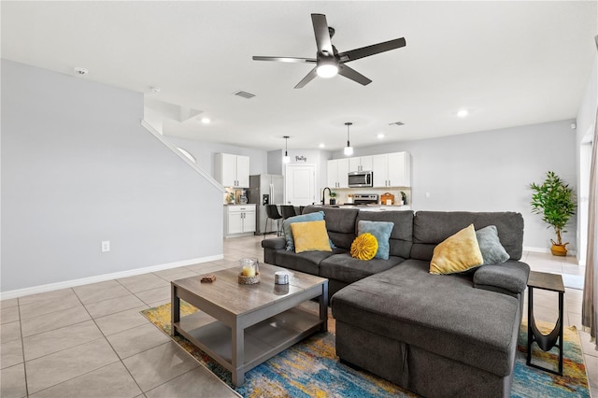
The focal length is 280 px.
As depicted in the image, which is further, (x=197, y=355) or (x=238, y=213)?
(x=238, y=213)

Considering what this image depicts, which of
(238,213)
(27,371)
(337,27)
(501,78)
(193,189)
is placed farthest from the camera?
(238,213)

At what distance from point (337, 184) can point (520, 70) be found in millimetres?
5446

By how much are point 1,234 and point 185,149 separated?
4.42m

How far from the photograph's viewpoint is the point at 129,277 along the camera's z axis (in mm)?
3791

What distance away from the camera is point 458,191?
655 cm

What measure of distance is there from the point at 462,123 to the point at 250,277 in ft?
17.4

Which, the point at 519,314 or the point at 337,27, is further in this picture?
the point at 337,27

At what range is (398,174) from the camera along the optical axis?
7129 mm

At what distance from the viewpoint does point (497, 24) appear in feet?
7.70

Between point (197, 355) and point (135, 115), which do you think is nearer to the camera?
point (197, 355)

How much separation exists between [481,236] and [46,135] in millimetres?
4600

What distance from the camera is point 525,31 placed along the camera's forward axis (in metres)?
2.44

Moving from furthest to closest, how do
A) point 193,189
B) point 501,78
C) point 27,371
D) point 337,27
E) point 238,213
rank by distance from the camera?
point 238,213 > point 193,189 > point 501,78 > point 337,27 > point 27,371

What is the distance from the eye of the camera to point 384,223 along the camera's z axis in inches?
120

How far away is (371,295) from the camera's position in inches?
71.2

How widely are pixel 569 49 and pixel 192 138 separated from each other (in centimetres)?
677

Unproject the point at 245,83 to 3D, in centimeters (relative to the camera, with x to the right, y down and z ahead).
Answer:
(-68, -147, 362)

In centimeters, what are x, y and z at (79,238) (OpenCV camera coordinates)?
(-266, 48, 345)

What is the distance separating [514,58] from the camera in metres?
2.91

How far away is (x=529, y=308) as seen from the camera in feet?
5.99

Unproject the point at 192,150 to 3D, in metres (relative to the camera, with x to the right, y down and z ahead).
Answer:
(-2.70, -1.21, 7.18)

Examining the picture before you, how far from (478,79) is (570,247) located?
4053mm
